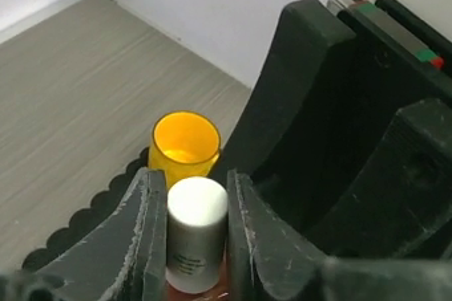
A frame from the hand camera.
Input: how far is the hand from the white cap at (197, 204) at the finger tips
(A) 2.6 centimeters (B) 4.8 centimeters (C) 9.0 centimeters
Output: (A) 2.6 centimeters
